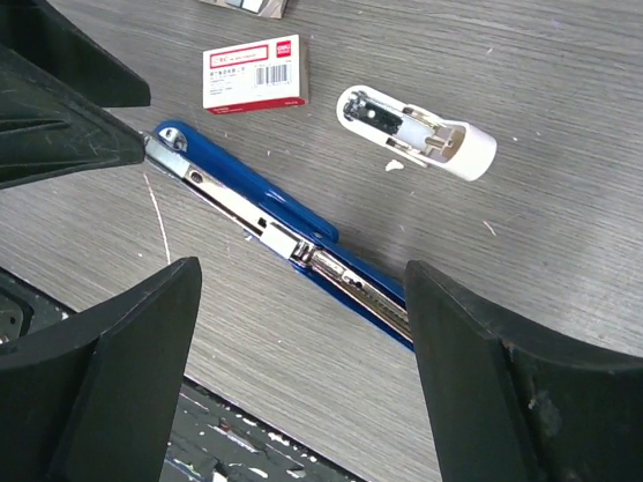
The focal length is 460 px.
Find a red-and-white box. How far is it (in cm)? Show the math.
Position in the image: (253, 76)
Opposite edges: (251, 43), (258, 108)
Apparent size = √((258 − 251)² + (108 − 43)²) = 65 px
Physical size ≈ 4.1 cm
Depth = focal length × physical size ÷ apparent size = 460 × 4.1 ÷ 65 = 29.0 cm
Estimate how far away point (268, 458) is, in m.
0.308
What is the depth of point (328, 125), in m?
0.284
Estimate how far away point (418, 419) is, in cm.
27.2
